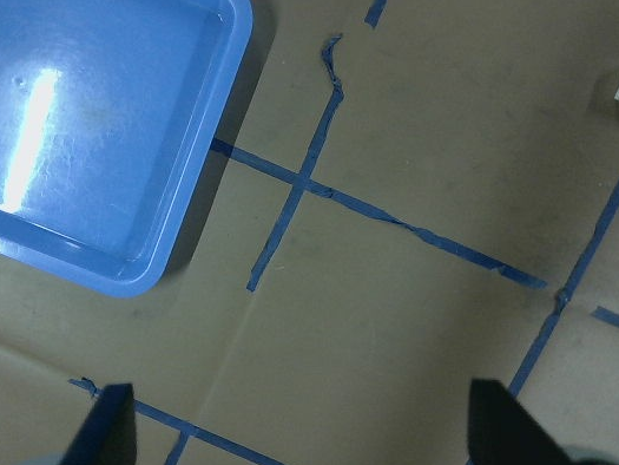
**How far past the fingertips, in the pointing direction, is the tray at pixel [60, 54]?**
Approx. 0.297 metres.

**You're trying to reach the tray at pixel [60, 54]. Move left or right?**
For the tray at pixel [60, 54], it's left.

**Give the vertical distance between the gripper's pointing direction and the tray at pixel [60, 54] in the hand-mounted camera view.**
0.146 metres up.

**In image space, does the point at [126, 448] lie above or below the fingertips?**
In the photo, the point at [126, 448] is below the fingertips.

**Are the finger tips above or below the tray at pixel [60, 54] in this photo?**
In the photo, the finger tips are below the tray at pixel [60, 54].

